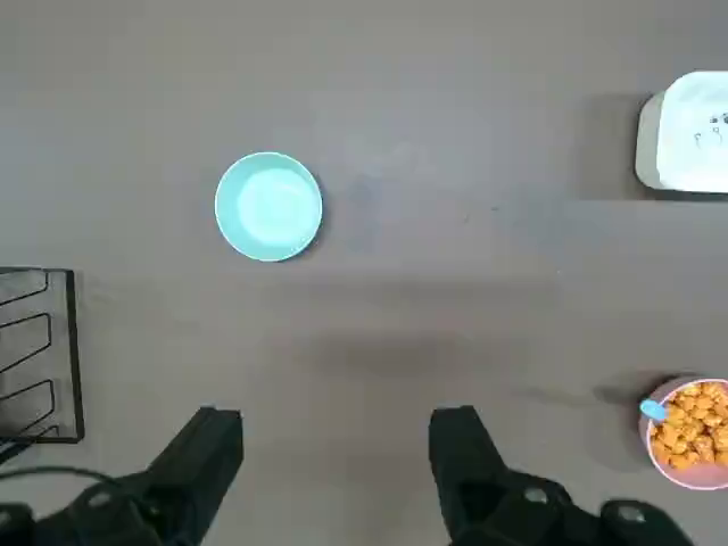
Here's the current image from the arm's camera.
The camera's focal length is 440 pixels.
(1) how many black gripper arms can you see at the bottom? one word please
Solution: two
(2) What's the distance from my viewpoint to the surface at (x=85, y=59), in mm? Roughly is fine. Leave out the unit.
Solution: 510
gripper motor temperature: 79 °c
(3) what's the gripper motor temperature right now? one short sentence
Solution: the gripper motor is at 79 °c.
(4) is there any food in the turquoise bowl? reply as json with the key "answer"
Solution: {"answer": "no"}
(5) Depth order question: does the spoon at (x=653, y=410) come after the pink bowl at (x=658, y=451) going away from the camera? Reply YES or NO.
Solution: NO
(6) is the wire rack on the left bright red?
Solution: no, it's black
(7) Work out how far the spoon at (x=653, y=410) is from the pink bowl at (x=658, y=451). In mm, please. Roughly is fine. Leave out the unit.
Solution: 110
